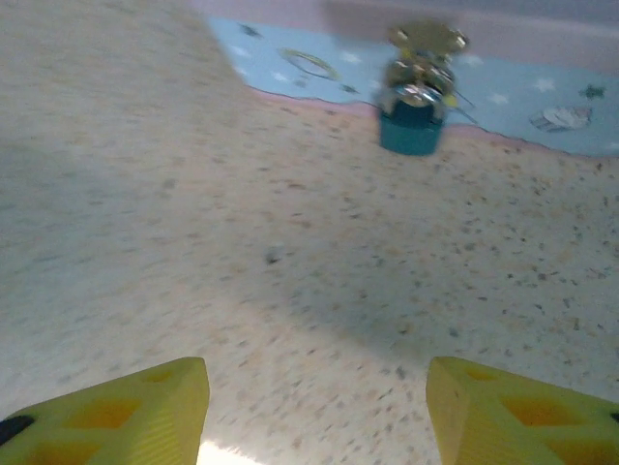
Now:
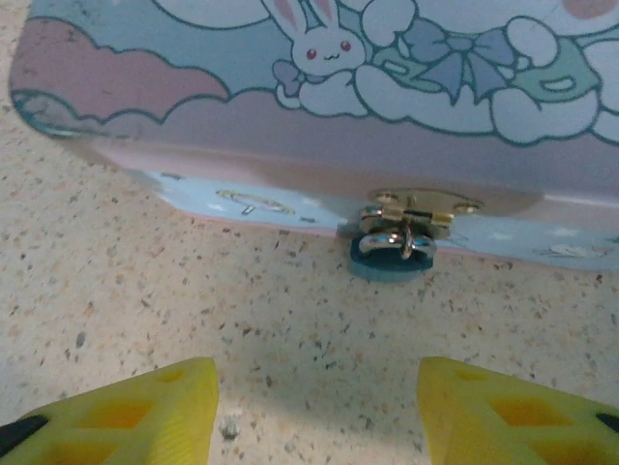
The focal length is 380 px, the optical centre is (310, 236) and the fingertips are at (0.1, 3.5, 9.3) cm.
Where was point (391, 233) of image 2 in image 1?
[407, 84]
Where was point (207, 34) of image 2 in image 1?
out of view
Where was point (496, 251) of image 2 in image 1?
[502, 126]
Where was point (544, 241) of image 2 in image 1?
[535, 103]
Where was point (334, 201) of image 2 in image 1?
[365, 53]
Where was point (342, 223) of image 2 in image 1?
[374, 90]
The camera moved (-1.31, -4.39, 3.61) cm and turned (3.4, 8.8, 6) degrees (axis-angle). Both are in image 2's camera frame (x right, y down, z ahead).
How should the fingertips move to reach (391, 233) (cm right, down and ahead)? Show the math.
Same point in image 1: (407, 84)
Lens distortion: small
Corrected for the turn = (407, 84) rotated by (-3.4, -8.8, -6) degrees = (331, 107)
Shift in y = 107 - 233 = -126 px
Pixels from centre = 107 - 236 = -129 px
Depth = (focal length * move down - pixels from centre * move ahead) / shift = (380 * (-4.39) - (-129) * 3.61) / (-126) = (-1668.2 - (-465.69)) / (-126) = -1202.51 / (-126) = 9.5 cm
Right of the camera = (x - centre x) * depth / focal length = (391 - 310) * 9.5 / 380 = 2.0 cm
Down from the camera = (y - centre y) * depth / focal length = (233 - 236) * 9.5 / 380 = -0.1 cm
Offset = (right, down, depth) - fingertips = (2.0, -0.1, 9.5) - (0.1, 3.5, 9.3) = (1.9, -3.6, 0.2) cm
Would closing now pinch that exact spot? no
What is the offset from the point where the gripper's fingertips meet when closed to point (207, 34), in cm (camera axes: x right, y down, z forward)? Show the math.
Same point in image 1: out of view, so can't triangulate
Depth ≈ 7.5 cm
Right of the camera = (x - centre x) * depth / focal length = (207 - 310) * 7.5 / 380 = -2.0 cm
Down from the camera = (y - centre y) * depth / focal length = (34 - 236) * 7.5 / 380 = -4.0 cm
Offset = (right, down, depth) - fingertips = (-2.0, -4.0, 7.5) - (0.1, 3.5, 9.3) = (-2.1, -7.5, -1.8) cm
Would closing now pinch that exact spot? no
